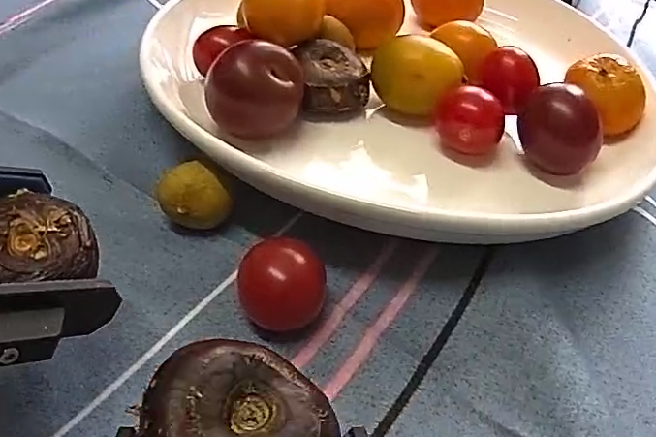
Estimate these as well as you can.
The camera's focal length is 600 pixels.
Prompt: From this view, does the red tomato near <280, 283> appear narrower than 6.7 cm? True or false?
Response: true

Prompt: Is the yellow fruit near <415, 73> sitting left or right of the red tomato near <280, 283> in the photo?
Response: right

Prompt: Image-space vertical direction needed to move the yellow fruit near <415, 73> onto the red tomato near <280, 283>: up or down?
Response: down

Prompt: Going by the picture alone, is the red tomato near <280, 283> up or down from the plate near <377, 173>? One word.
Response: down

